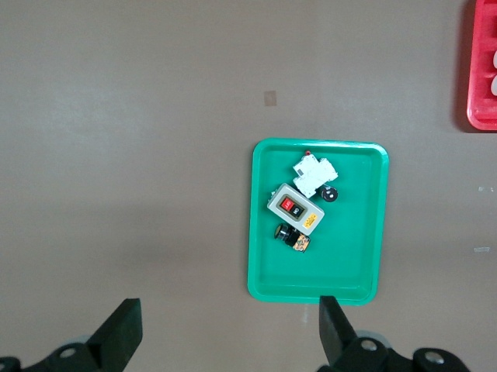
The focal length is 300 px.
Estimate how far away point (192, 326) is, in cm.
65.6
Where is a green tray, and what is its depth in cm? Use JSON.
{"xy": [338, 265], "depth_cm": 63.1}
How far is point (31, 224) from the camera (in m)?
0.636
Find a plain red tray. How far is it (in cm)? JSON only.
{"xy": [482, 102], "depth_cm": 58.3}
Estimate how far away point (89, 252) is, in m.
0.641
